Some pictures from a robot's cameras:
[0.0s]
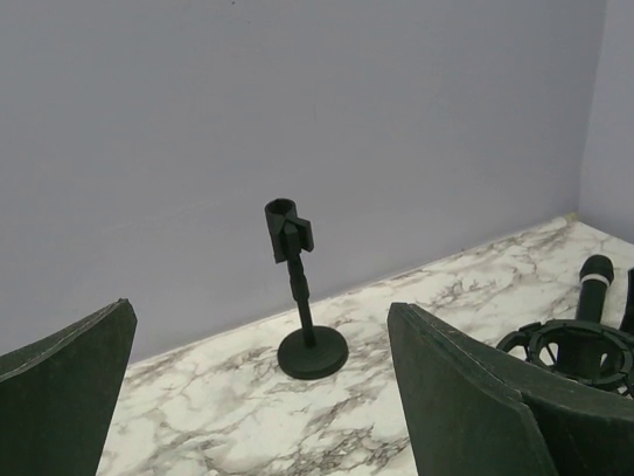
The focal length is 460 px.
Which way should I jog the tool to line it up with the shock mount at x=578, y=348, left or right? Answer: For the shock mount at x=578, y=348, it's right.
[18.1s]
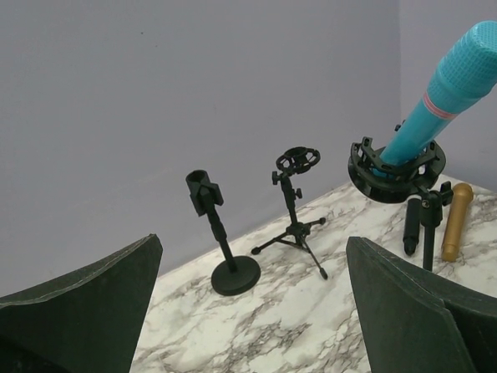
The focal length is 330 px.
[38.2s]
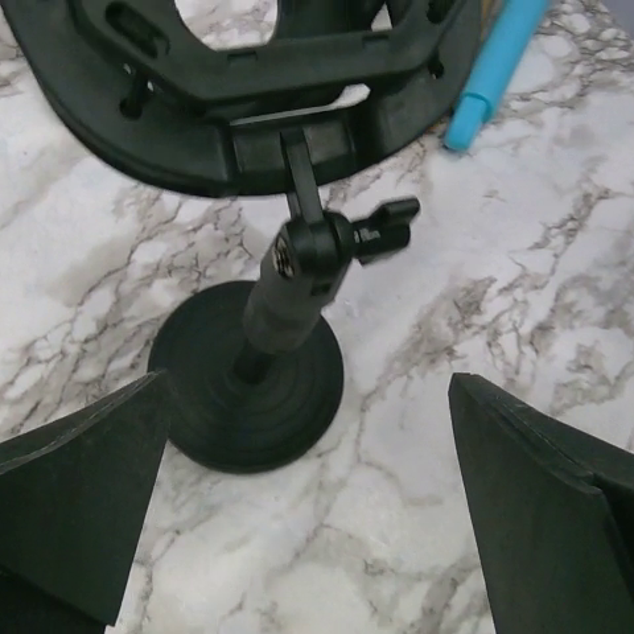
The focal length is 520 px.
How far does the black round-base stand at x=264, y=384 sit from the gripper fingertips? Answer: roughly 13.8 cm
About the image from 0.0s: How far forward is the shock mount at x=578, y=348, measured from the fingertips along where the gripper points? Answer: The shock mount at x=578, y=348 is 5.8 cm ahead.
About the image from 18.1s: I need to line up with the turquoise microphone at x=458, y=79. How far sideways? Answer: It comes to 15.0 cm right.
